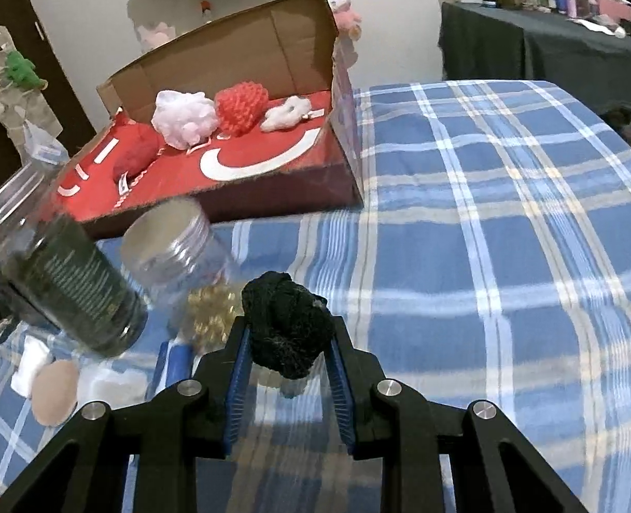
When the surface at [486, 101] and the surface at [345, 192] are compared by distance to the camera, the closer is the surface at [345, 192].
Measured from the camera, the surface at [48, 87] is 104 centimeters away.
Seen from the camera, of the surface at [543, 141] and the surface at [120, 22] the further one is the surface at [120, 22].
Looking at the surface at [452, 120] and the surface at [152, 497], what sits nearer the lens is the surface at [152, 497].
